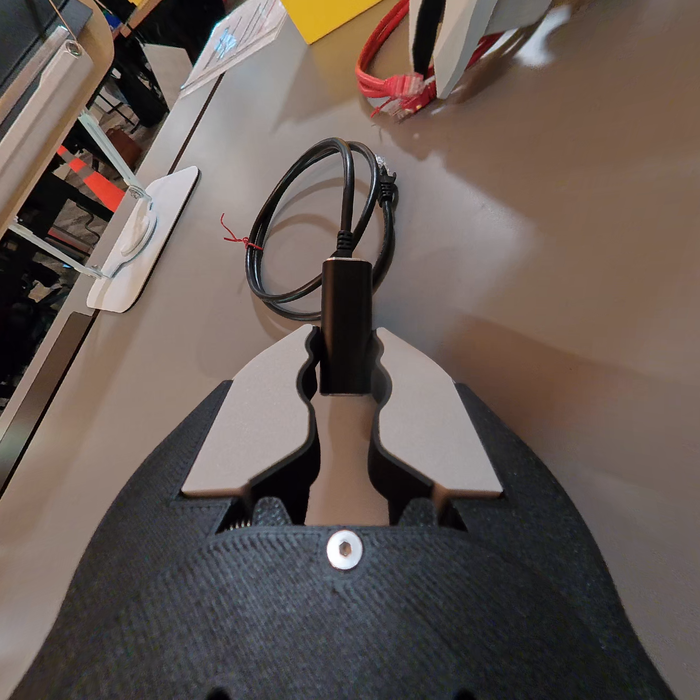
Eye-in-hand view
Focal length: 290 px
What's the camera-distance offset of the surface at (70, 301) beyond the surface at (417, 202) in mm? Answer in a sentence.
Along the optical axis, the surface at (70, 301) lies beyond the surface at (417, 202) by 300 mm.
Do you think the surface at (524, 410) or the surface at (404, 39) is closer to the camera? Answer in a sentence.
Looking at the surface at (524, 410) and the surface at (404, 39), the camera sits closer to the surface at (524, 410).
Is the surface at (14, 432) out past 170 mm from the camera? Answer yes or no.
Yes.
Where along the depth axis is the surface at (567, 512), counting from the camera in mm? Answer in a sentence.
The camera's distance to the surface at (567, 512) comes out to 59 mm.
